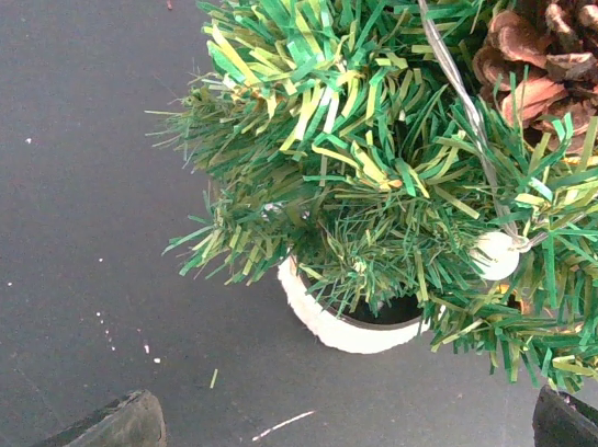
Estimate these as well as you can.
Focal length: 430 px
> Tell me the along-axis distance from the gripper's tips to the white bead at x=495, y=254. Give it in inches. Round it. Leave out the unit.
2
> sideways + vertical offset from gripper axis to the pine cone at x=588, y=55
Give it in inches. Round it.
2 right and 3 up
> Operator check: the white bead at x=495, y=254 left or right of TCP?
right
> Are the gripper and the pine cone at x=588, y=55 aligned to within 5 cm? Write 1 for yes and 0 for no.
0
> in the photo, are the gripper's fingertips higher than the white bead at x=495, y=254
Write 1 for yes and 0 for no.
0
